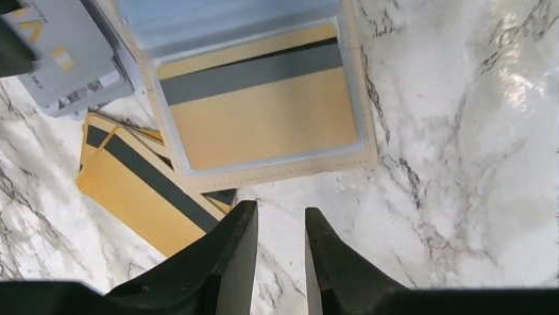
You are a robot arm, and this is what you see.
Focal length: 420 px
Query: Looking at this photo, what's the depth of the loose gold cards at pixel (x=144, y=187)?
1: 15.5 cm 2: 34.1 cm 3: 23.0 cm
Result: 3: 23.0 cm
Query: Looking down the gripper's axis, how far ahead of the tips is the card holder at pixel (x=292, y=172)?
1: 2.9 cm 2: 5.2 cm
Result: 2: 5.2 cm
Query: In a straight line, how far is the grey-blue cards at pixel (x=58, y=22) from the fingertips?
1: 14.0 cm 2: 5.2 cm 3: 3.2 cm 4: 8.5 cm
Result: 1: 14.0 cm
